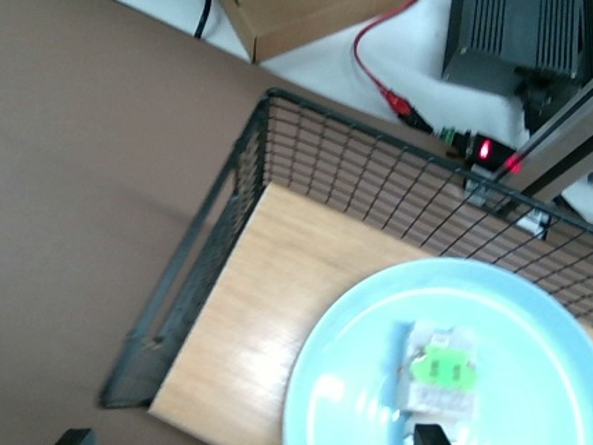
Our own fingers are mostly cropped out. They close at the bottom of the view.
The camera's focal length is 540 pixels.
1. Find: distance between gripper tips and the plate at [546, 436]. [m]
0.206
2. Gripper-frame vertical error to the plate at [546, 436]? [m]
0.060 down
